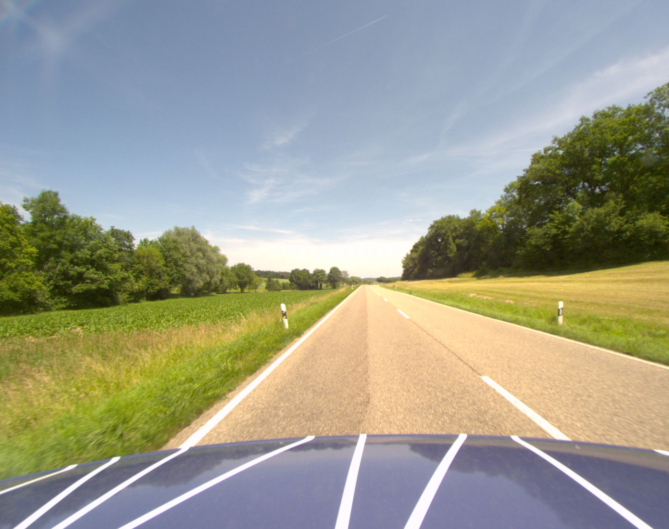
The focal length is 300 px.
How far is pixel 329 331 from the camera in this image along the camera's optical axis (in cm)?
1034

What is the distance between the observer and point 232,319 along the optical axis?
23468 mm

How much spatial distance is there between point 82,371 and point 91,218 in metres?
65.1

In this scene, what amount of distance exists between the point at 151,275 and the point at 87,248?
28.6m

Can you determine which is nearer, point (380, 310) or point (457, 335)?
point (457, 335)

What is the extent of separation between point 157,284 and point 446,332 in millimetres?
83276

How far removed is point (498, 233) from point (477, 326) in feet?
221

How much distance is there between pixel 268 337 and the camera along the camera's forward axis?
28.4 ft

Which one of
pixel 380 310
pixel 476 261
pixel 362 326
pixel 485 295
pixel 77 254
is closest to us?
pixel 362 326

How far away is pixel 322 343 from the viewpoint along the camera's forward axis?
8187 mm

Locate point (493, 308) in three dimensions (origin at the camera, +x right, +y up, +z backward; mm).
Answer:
(9624, -2598, -16475)

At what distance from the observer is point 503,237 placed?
6375cm

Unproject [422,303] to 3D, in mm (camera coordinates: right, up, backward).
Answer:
(6982, -2955, -21807)

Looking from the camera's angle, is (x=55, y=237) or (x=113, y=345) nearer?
(x=113, y=345)

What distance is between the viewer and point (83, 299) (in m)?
53.3

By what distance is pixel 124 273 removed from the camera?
60.8 m

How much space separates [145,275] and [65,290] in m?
26.7

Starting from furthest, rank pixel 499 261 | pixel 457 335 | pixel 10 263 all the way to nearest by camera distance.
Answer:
pixel 499 261 → pixel 10 263 → pixel 457 335

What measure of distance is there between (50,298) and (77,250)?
7968 millimetres

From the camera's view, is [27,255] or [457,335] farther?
[27,255]

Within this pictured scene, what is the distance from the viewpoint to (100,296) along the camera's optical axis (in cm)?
5686

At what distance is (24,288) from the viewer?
133 ft

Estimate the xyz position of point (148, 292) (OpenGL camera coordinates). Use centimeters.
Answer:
(-4370, -712, -7677)
